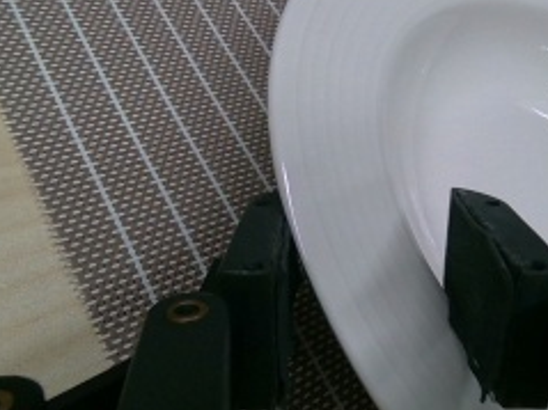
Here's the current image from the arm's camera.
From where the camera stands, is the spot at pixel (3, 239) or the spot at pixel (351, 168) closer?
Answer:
The spot at pixel (351, 168).
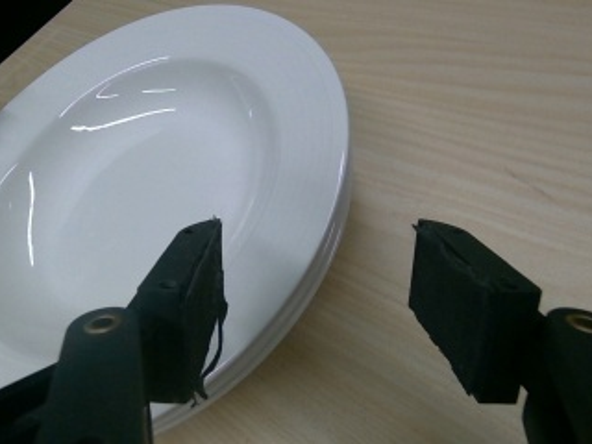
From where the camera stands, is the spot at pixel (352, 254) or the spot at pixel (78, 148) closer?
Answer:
The spot at pixel (352, 254).
